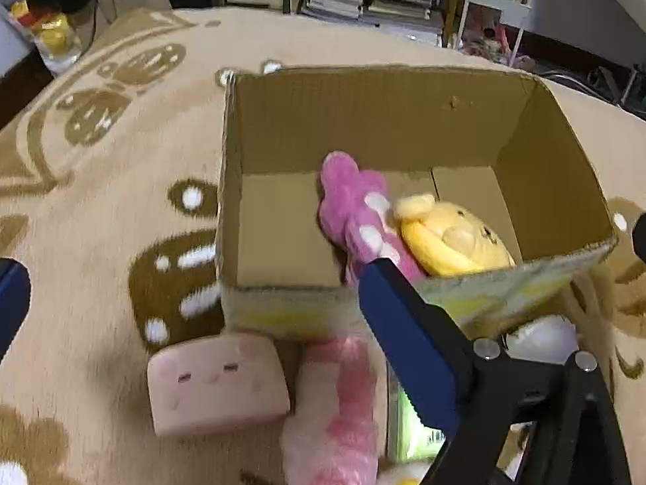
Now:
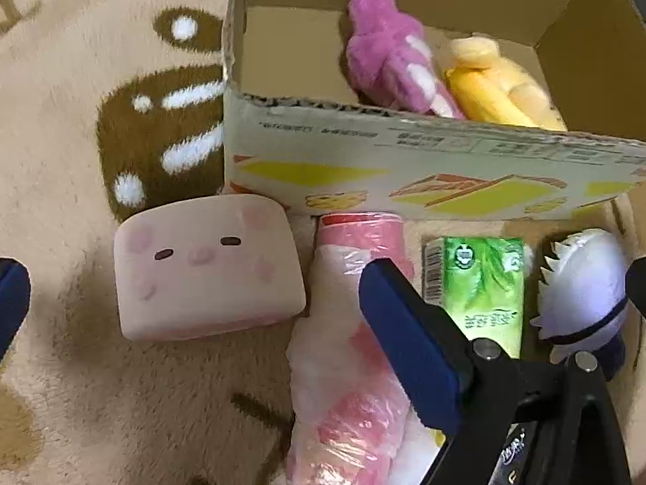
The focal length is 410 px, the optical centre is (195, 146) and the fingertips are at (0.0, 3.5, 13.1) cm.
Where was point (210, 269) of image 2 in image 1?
[218, 387]
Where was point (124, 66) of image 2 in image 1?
[146, 232]
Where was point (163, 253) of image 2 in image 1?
[184, 377]
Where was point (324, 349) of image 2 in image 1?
[307, 437]
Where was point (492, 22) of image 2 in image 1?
[450, 156]
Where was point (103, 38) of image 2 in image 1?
[128, 208]
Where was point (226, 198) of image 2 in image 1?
[226, 338]
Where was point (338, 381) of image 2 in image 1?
[318, 458]
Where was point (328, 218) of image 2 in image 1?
[307, 343]
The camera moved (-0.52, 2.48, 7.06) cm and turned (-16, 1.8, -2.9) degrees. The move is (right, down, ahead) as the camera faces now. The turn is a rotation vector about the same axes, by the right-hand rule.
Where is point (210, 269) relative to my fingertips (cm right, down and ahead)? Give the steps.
In image 1: (218, 387)
Lens distortion: too large to triangulate
Depth by eye ~ 14.5 cm
Right of the camera ~ 0.6 cm
Down from the camera ~ 4.5 cm
From the fingertips = (right, down, depth) - fingertips = (0.6, 4.5, 14.5) - (0.0, 3.5, 13.1) = (0.6, 1.0, 1.4) cm
Between the fingers? maybe
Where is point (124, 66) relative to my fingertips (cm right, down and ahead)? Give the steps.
In image 1: (146, 232)
Lens distortion: too large to triangulate
Depth by eye ~ 24.4 cm
Right of the camera ~ -4.3 cm
Down from the camera ~ -4.9 cm
From the fingertips = (right, down, depth) - fingertips = (-4.3, -4.9, 24.4) - (0.0, 3.5, 13.1) = (-4.3, -8.4, 11.3) cm
Between the fingers? no
